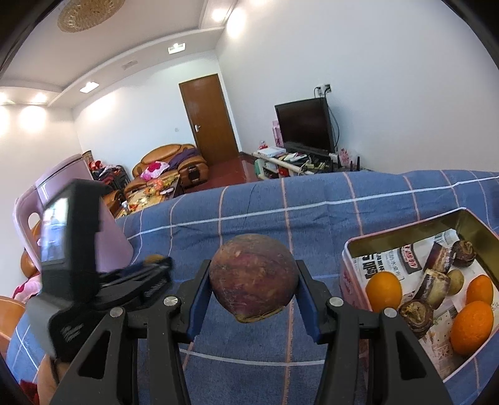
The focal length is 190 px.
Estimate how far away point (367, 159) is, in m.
1.175
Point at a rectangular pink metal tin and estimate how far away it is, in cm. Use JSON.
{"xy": [349, 280], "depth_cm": 13.7}
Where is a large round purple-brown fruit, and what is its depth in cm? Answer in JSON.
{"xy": [253, 282], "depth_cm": 8.3}
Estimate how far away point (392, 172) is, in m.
0.998
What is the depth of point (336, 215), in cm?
21.6
